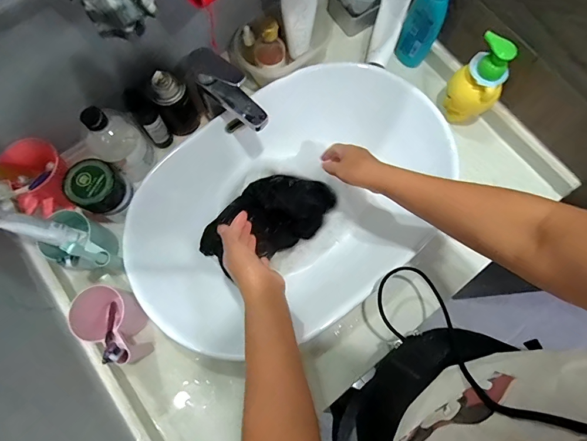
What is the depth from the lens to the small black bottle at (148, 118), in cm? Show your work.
Edges: (127, 89), (169, 146)
Real size across the line of sight ≈ 11.7 cm
Size in pixels = sqrt((169 - 127)^2 + (146 - 89)^2) = 71 px
Focal length ≈ 350 px
Distance = focal length * real size / size in pixels = 350 * 11.7 / 71 = 57.7 cm
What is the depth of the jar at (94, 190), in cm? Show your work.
Edges: (65, 175), (131, 199)
Real size across the line of sight ≈ 11.1 cm
Size in pixels = sqrt((131 - 65)^2 + (199 - 175)^2) = 70 px
Distance = focal length * real size / size in pixels = 350 * 11.1 / 70 = 55.5 cm
